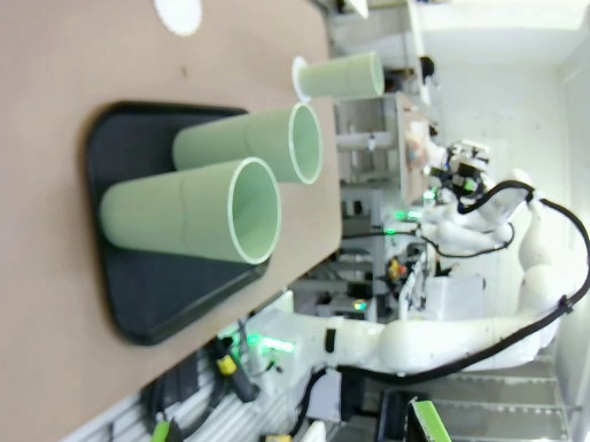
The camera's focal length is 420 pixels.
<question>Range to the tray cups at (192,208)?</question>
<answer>32.0 cm.</answer>
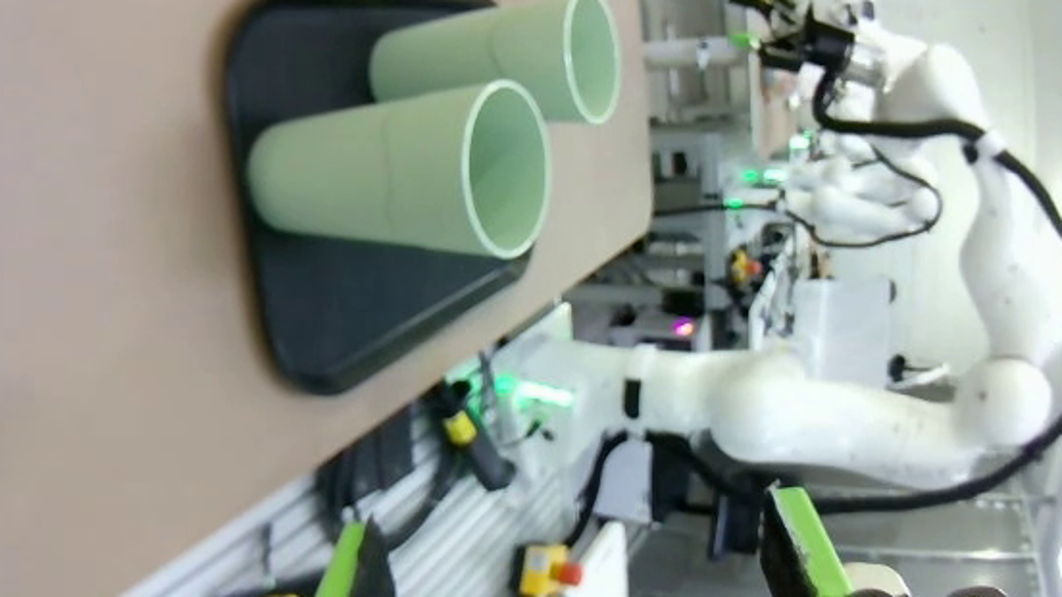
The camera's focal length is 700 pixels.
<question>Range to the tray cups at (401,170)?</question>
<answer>32.0 cm.</answer>
